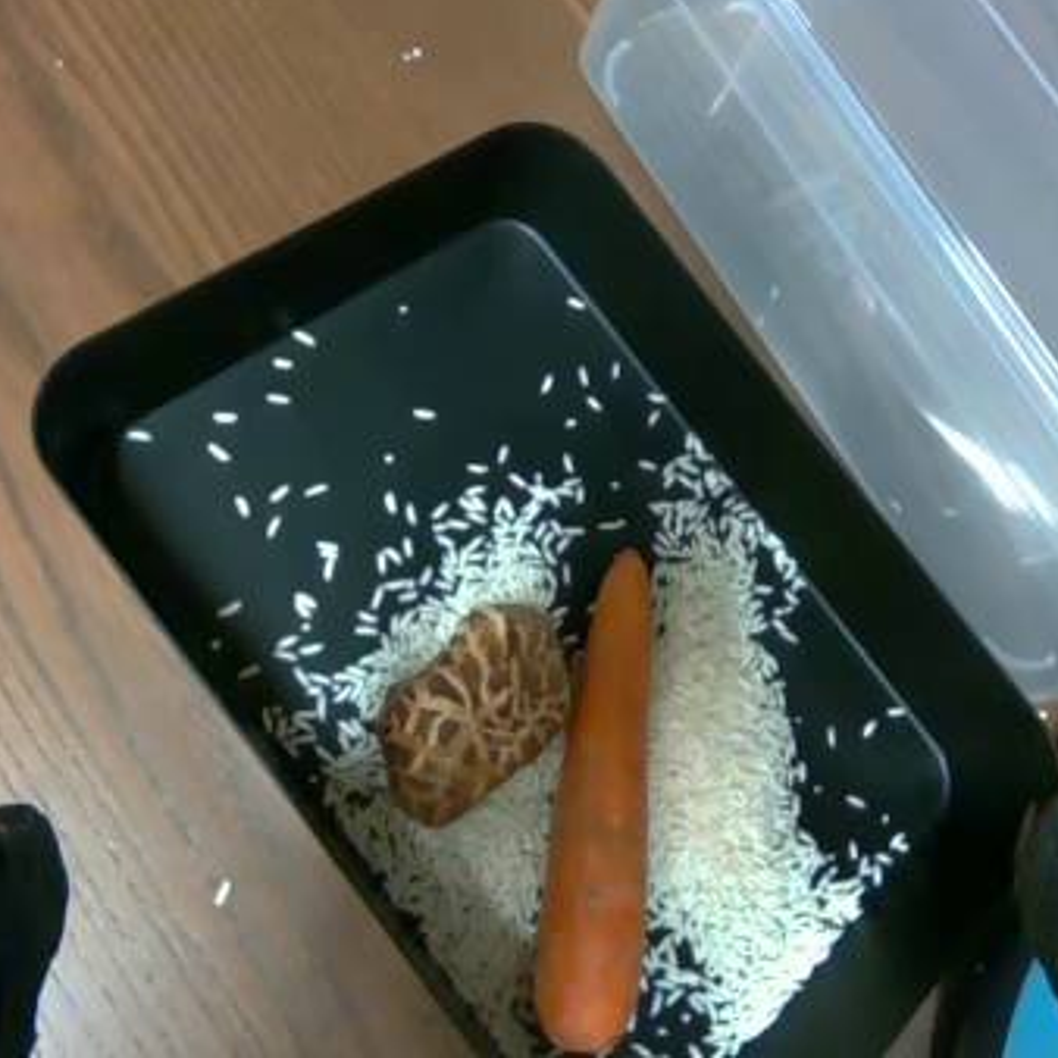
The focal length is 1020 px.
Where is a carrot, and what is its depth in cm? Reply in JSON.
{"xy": [596, 868], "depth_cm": 26.8}
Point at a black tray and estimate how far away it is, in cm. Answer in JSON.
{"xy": [508, 230], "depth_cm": 34.7}
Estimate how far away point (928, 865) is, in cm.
32.4
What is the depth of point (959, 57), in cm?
38.1
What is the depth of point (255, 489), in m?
0.296
